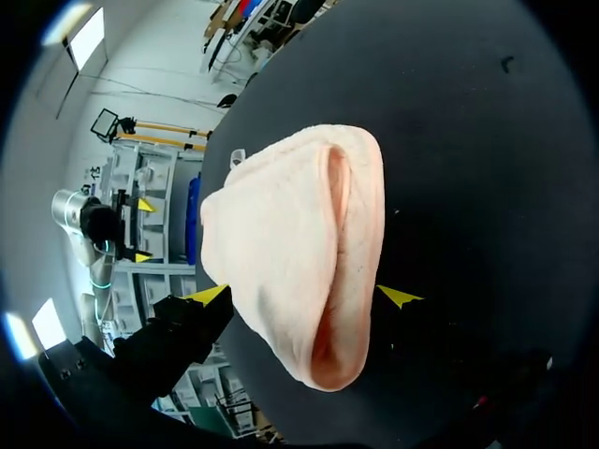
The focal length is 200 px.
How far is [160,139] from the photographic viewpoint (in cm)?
144.6

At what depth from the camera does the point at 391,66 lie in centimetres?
10.1

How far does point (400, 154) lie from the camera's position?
4.07 inches

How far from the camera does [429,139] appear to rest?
87mm

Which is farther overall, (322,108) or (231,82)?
(231,82)

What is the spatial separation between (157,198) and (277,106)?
6.028 ft

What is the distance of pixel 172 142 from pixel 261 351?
2.050 meters

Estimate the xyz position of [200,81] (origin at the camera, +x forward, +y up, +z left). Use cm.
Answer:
(174.5, 176.7, 129.7)

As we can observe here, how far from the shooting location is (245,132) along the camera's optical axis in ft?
1.054

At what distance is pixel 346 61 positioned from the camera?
13.5cm

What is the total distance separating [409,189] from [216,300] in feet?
0.390

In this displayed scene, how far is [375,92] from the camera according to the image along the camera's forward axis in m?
0.114

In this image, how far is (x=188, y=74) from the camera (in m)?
1.607

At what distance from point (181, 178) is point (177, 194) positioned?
183mm

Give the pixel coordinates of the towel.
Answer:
(289, 234)

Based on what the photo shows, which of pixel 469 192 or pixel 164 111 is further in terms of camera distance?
pixel 164 111

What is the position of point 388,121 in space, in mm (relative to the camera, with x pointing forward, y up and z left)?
(108, 66, -55)

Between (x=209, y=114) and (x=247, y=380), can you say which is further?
(x=209, y=114)
